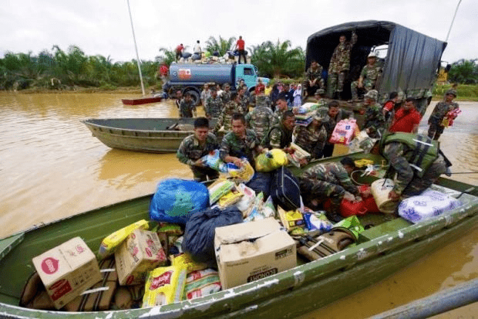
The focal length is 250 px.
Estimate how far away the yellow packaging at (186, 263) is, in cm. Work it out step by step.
Opposite edges: (170, 257), (207, 267)
Actual size: about 33.0 cm
Apparent size = sqrt((207 - 170)^2 + (267 - 257)^2) = 38 px
Depth = focal length * actual size / apparent size = 250 * 33.0 / 38 = 217.1 cm
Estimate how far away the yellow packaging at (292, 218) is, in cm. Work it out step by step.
Opposite edges: (277, 216), (303, 216)
Actual size: about 28.3 cm
Apparent size = 303 - 277 = 26 px
Depth = focal length * actual size / apparent size = 250 * 28.3 / 26 = 272.1 cm
